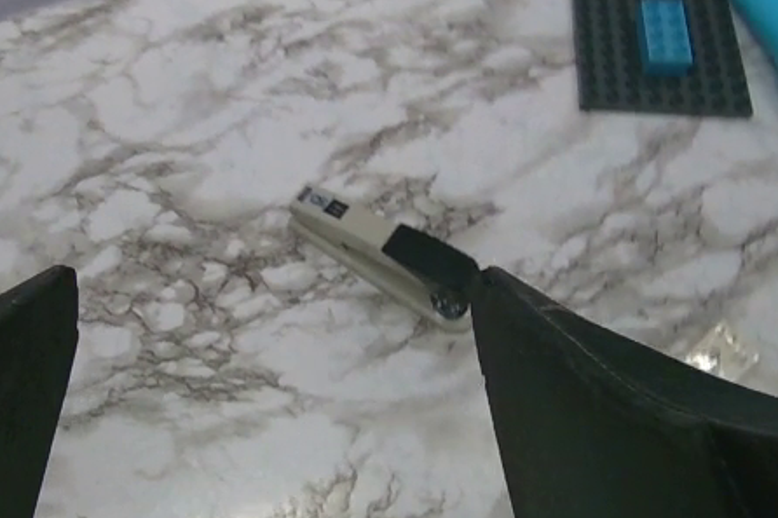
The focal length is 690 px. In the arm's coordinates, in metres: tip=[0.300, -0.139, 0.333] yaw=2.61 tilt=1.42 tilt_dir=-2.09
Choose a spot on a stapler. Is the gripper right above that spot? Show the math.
Stapler: at (410, 265)
Spot straight below the gripper: (338, 491)
Gap right in the image ~ 0.052 m
Gap up in the image ~ 0.125 m
Image right, in the arm's axes = (cos(yaw), sin(yaw)) = (cos(2.61), sin(2.61)) = (-0.862, 0.507)
Image up, in the arm's axes = (-sin(yaw), cos(yaw)) = (-0.507, -0.862)
Move = gap right * image right + gap up * image up = 0.052 * (-0.862, 0.507) + 0.125 * (-0.507, -0.862) = (-0.108, -0.081) m
Goal = tip + move = (0.300, -0.139) + (-0.108, -0.081) = (0.192, -0.220) m
Length of the move = sqrt((-0.108)**2 + (-0.081)**2) = 0.135 m
Lined up (within 0.02 m)? 0.135 >= 0.02, so no
